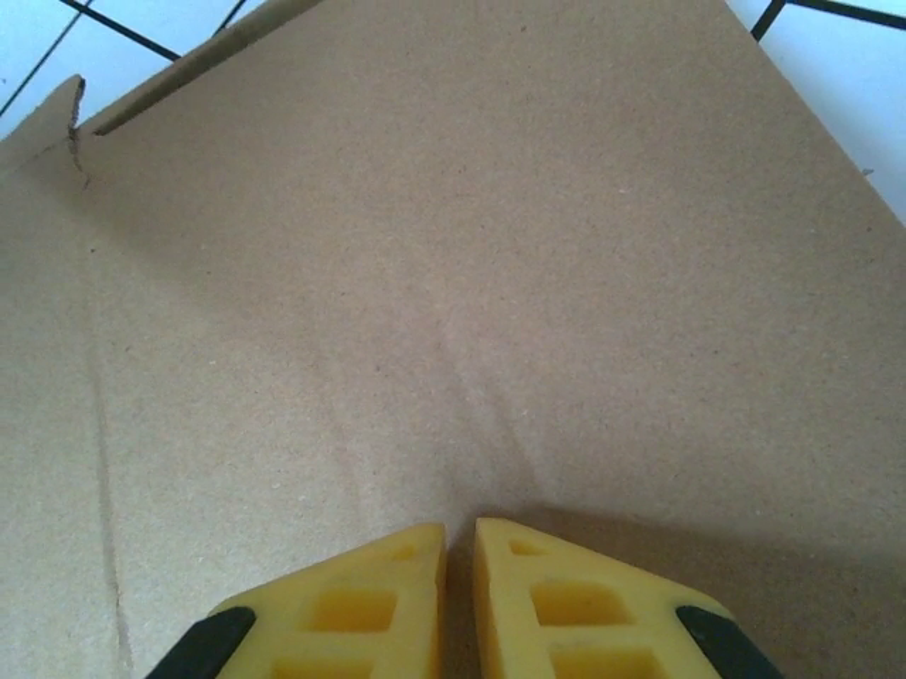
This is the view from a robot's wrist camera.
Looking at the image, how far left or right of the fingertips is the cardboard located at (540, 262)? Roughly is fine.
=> I'd say 2 centimetres to the right.
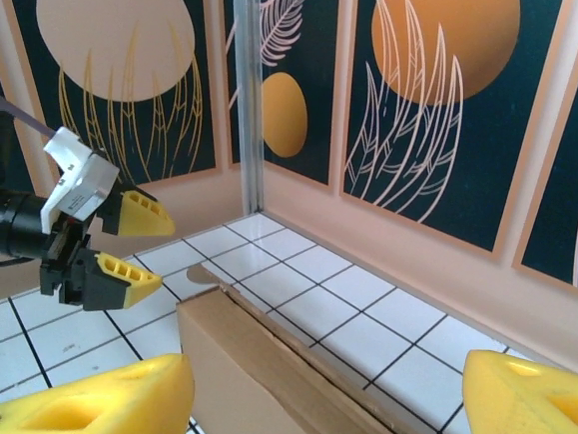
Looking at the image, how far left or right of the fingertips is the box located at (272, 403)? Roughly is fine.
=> I'd say 4 centimetres to the left.
